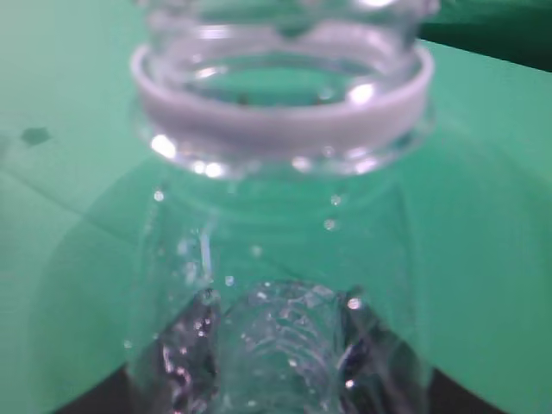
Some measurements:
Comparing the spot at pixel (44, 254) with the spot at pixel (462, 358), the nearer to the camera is the spot at pixel (462, 358).
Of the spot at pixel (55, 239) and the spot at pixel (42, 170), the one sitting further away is the spot at pixel (42, 170).
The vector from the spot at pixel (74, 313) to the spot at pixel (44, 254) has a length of 5.7cm.
